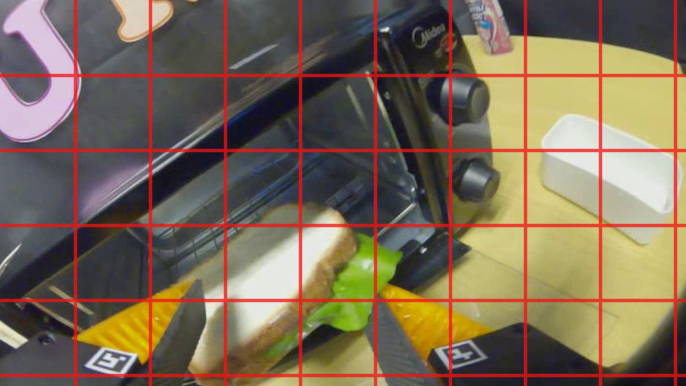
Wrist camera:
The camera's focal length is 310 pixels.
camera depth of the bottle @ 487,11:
0.403m
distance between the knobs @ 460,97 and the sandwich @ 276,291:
0.150m
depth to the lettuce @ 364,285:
0.146m
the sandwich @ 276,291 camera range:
0.140m
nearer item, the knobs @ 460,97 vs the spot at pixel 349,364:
The knobs @ 460,97
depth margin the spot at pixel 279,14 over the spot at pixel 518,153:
0.229m
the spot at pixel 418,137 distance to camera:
0.174m
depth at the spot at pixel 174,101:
0.495m
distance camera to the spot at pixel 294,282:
0.141m
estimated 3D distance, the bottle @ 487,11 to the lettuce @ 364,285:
0.544m
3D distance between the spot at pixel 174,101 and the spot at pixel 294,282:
0.525m
